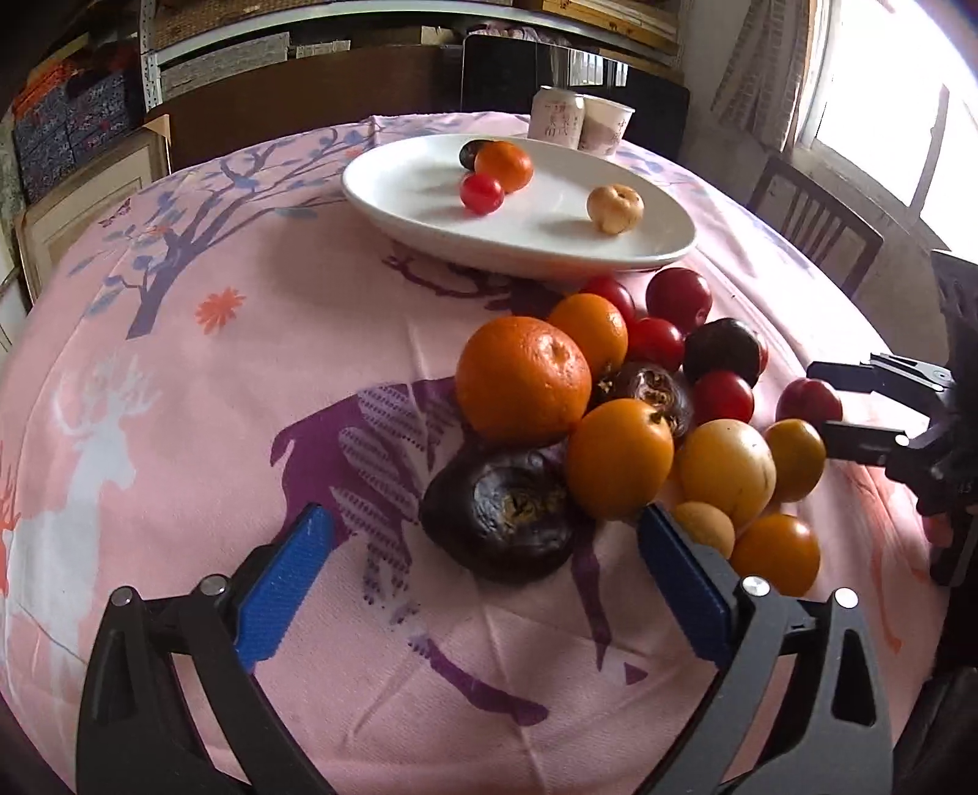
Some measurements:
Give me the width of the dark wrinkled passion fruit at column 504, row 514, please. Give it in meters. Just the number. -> 0.045
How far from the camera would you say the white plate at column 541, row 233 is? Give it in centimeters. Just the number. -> 22.6
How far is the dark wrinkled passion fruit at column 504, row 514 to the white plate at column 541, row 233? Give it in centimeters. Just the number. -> 19.2
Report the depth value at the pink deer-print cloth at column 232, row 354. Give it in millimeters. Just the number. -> 149
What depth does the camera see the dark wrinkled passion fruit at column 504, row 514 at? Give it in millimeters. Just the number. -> 102
